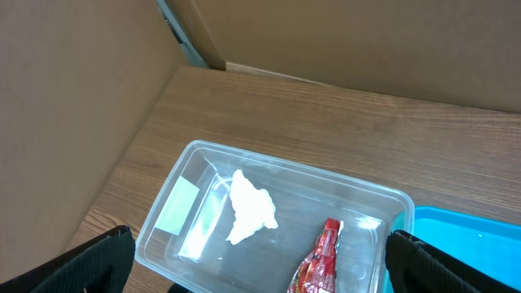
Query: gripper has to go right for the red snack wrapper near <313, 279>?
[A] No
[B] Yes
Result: B
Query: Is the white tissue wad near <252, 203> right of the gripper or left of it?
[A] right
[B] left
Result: B
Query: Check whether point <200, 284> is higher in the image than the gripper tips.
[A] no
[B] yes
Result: A
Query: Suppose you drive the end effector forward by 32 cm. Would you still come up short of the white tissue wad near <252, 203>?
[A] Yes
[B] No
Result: B
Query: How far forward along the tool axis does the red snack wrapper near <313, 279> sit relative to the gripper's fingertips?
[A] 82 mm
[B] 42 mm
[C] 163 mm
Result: C
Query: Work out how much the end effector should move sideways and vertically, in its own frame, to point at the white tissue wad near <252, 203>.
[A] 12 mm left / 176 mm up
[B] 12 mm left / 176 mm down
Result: B
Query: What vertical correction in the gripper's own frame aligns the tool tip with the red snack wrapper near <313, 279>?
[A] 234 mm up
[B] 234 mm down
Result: B
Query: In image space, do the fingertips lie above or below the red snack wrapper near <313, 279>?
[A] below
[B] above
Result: B
